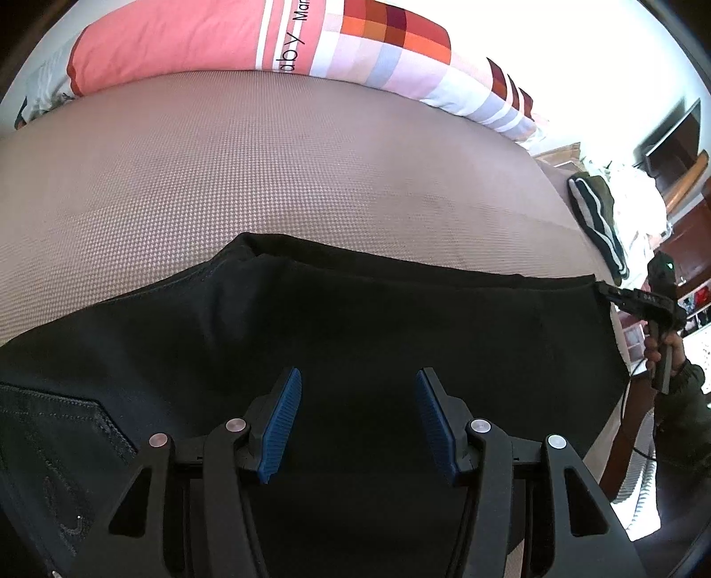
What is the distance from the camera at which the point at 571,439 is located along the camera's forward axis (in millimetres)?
181

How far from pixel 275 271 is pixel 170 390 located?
0.266ft

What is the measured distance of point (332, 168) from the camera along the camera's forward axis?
212 millimetres

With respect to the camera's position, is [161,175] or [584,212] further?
[584,212]

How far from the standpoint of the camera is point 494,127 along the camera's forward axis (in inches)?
17.03

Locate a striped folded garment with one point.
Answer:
(596, 218)

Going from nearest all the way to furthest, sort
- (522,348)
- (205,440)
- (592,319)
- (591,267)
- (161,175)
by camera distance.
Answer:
(205,440) < (161,175) < (522,348) < (592,319) < (591,267)

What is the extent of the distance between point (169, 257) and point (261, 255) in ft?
0.200

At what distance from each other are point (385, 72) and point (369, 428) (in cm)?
41.8

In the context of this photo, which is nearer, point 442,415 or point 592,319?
point 442,415

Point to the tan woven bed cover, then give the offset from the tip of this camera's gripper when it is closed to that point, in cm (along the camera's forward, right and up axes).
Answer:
(266, 169), offset (5.7, -7.0, 13.7)

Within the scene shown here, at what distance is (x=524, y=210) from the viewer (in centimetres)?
32.9

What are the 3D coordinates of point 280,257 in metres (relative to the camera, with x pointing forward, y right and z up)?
(0.142, -0.041, 0.023)

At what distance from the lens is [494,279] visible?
218 mm

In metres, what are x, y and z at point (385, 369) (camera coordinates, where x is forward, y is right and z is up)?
(0.149, 0.016, -0.038)

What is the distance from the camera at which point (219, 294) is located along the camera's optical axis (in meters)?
0.124

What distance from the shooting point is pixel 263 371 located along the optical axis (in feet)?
0.404

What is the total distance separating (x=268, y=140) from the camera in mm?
202

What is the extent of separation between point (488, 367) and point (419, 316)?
0.216ft
